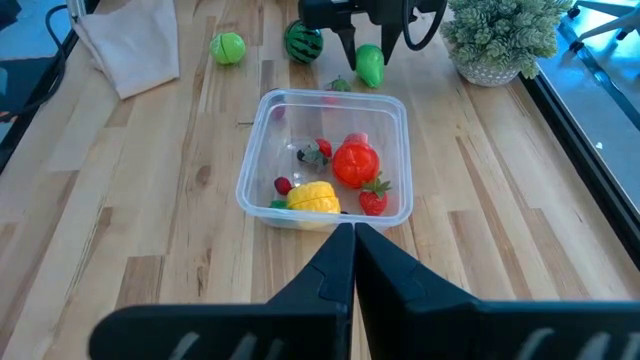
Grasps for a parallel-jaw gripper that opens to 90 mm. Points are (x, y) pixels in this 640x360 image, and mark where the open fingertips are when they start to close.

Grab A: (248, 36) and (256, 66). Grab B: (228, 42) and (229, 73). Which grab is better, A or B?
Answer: B

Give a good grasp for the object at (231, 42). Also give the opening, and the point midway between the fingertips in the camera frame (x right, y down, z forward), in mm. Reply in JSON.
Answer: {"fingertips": [[202, 55], [257, 55]], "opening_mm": 88, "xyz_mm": [-149, -200, 517]}

